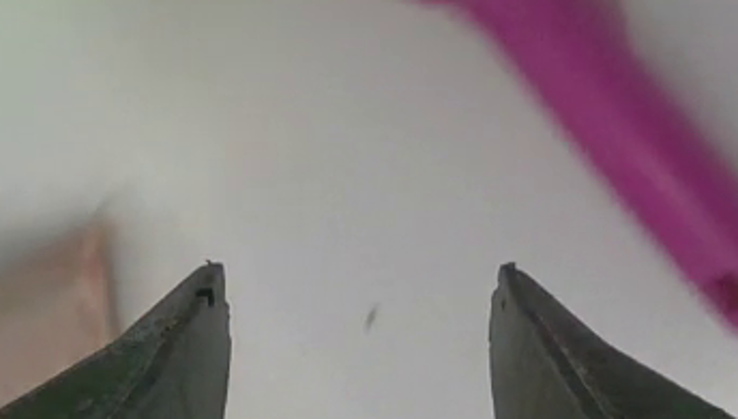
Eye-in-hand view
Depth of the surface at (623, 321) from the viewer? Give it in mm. 264 mm.
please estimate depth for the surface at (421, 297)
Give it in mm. 290 mm.
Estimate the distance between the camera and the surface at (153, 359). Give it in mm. 102 mm.
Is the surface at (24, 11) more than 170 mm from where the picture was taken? Yes.
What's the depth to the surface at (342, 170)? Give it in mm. 290 mm.
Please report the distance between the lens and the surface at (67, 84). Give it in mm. 329 mm.
